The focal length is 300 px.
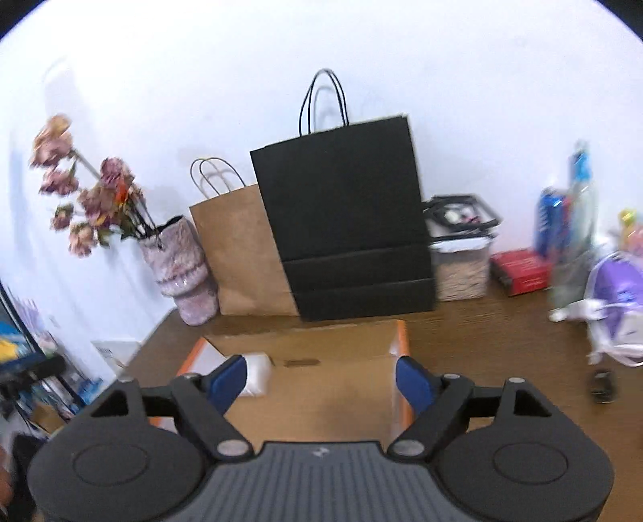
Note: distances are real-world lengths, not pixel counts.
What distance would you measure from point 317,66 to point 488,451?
22.20 inches

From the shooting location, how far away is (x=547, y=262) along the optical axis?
459 millimetres

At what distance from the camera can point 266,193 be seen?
47.0 centimetres

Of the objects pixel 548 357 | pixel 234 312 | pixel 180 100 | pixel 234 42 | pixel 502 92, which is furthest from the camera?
pixel 234 312

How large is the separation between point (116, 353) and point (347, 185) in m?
1.272

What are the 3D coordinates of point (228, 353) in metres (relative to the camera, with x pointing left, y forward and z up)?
(0.166, 0.501, -0.113)

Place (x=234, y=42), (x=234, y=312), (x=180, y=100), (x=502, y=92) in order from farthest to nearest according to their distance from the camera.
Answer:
(x=234, y=312)
(x=180, y=100)
(x=234, y=42)
(x=502, y=92)

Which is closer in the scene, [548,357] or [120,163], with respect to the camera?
[548,357]

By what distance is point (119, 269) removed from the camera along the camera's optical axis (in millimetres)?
806

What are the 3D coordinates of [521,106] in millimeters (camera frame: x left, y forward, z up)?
(-354, 371, 328)

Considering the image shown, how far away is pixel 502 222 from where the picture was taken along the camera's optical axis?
1.674ft

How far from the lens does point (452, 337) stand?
44.1 centimetres

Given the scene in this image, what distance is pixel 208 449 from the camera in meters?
0.054

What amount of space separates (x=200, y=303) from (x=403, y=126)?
0.564 metres

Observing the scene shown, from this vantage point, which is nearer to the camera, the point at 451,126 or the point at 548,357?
the point at 548,357

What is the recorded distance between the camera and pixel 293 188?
0.455 m

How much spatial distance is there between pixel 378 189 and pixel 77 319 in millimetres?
1426

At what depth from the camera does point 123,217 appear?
0.493 m

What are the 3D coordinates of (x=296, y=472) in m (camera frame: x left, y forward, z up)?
(0.005, 0.049, -0.034)

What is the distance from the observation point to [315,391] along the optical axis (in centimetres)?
42.7

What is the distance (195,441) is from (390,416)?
342 mm

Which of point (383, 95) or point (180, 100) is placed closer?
point (383, 95)

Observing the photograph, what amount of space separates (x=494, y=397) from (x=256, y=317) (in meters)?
0.599
